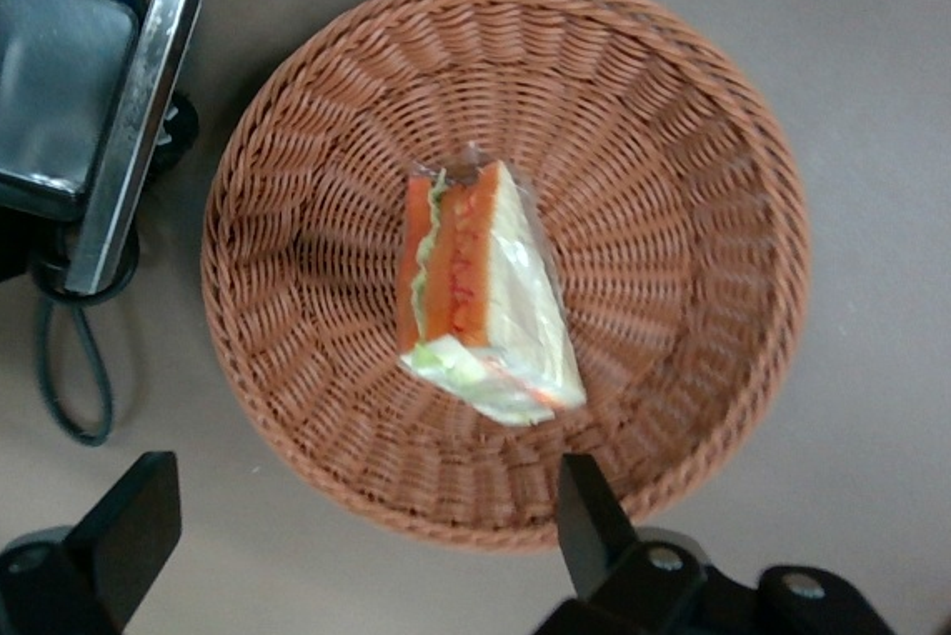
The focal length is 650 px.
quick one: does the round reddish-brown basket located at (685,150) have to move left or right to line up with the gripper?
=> left
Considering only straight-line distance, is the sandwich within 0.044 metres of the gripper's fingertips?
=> no
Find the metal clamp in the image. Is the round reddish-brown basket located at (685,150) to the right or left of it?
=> right
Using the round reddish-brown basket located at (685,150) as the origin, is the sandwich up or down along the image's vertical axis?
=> down
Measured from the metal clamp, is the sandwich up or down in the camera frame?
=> down
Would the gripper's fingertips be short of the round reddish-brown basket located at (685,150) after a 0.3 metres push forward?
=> no
